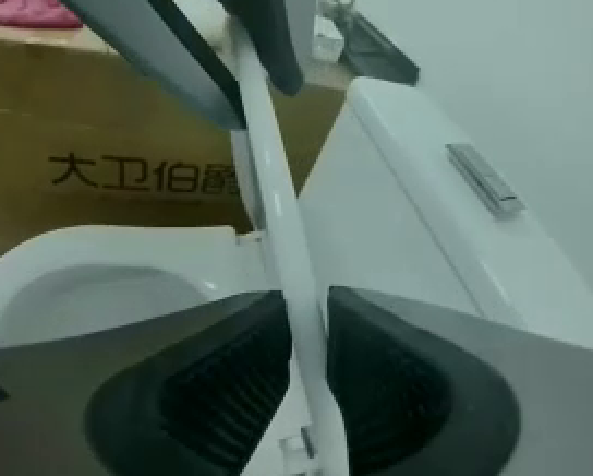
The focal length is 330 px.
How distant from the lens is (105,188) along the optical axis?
542mm

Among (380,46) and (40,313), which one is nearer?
(40,313)

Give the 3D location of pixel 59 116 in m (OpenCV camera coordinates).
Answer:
(-0.352, -0.153, 0.408)

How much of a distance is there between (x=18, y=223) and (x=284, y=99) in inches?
22.07

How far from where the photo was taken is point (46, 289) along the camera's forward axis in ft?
1.35

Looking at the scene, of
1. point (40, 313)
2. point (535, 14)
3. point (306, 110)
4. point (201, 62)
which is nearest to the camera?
point (201, 62)

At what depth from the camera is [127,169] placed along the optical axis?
20.57 inches

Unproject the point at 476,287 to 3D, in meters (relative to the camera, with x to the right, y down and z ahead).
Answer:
(0.138, 0.045, 0.248)

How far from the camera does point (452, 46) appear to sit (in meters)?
0.45

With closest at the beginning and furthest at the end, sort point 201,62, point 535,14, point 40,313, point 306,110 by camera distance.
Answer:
1. point 201,62
2. point 535,14
3. point 40,313
4. point 306,110

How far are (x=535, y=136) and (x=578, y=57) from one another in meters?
0.12

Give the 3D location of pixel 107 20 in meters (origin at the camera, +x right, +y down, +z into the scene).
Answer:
(-0.061, -0.062, 0.080)

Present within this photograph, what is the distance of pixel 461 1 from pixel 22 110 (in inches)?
28.02

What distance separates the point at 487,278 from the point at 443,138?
0.17 meters

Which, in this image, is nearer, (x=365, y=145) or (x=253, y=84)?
(x=253, y=84)

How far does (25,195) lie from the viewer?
0.51m

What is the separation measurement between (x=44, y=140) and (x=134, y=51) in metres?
0.49

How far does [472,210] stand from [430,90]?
340mm

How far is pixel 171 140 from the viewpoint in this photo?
50.0 centimetres

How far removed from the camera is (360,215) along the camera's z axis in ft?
1.23

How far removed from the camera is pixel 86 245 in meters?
0.44

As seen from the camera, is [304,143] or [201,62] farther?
[304,143]

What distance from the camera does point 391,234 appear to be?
33.1 cm
